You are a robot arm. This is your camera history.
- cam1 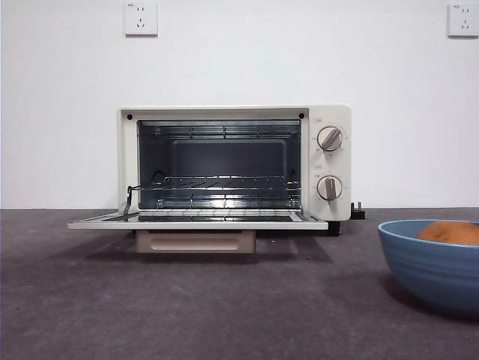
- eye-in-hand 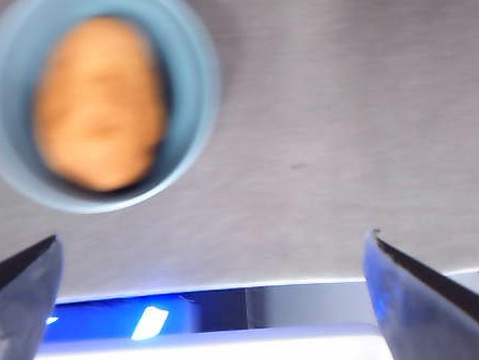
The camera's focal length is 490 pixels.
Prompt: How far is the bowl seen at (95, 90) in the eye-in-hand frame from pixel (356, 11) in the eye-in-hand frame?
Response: I get 6.6 inches.

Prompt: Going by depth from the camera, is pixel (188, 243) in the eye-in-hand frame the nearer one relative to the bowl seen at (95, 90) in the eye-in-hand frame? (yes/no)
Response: No

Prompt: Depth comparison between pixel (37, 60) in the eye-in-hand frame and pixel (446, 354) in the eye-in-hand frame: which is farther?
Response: Pixel (37, 60) in the eye-in-hand frame, I'd say.

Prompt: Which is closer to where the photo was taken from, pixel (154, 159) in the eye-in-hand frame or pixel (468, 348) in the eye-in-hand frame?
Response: Pixel (468, 348) in the eye-in-hand frame is closer to the camera.

